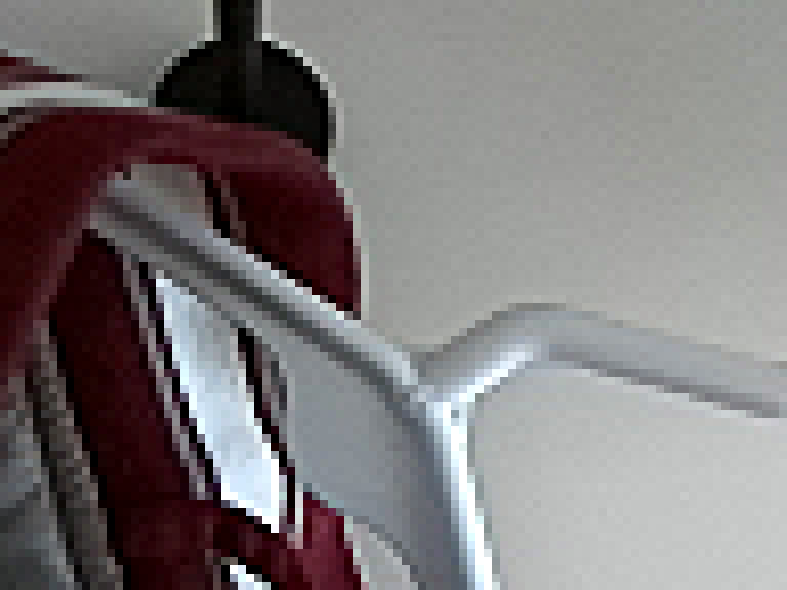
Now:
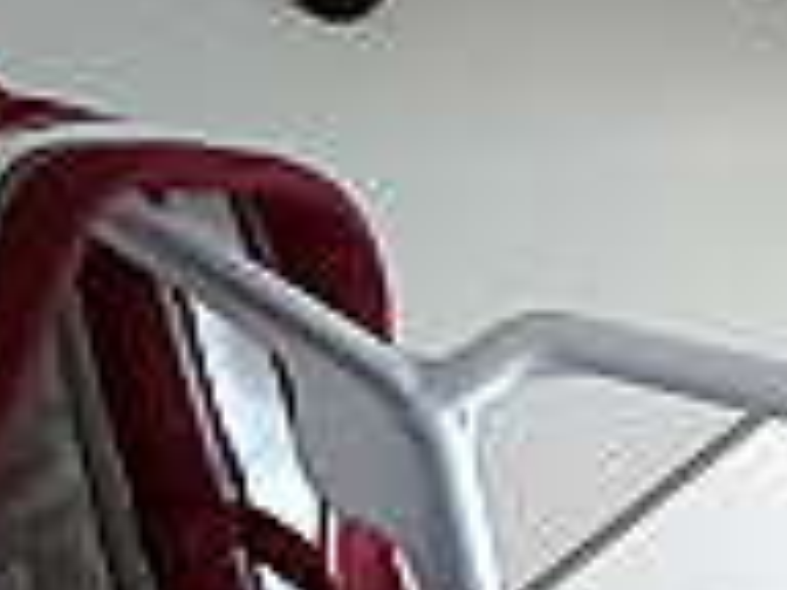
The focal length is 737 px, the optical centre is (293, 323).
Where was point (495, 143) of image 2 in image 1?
[536, 441]
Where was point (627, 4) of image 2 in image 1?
[738, 196]
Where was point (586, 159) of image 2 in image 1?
[689, 461]
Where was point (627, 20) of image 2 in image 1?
[740, 223]
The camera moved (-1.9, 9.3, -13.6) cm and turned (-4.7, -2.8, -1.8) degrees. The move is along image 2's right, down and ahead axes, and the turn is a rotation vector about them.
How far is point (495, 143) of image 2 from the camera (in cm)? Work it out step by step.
In image 1: (536, 441)
Lens distortion: small
Corrected for the turn = (536, 441) rotated by (4.7, 2.8, 1.8) degrees = (571, 389)
Parallax in y = 389 - 143 = 246 px
Pixels from centre = 389 - 323 = 66 px
Depth = (focal length · move down - pixels from centre · move ahead) / parallax = (737 · 9.3 - 66 · (-13.6)) / 246 = (6854.1 - (-897.6)) / 246 = 7751.7 / 246 = 31.5 cm
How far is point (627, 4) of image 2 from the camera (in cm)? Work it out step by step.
In image 1: (738, 196)
Lens distortion: small
Corrected for the turn = (738, 196) rotated by (4.7, 2.8, 1.8) degrees = (802, 143)
Parallax in x = 802 - 627 = 175 px
Pixels from centre = 802 - 293 = 509 px
Depth = (focal length · move right - pixels from centre · move ahead) / parallax = (737 · (-1.9) - 509 · (-13.6)) / 175 = (-1400.3 - (-6922.4)) / 175 = 5522.1 / 175 = 31.6 cm
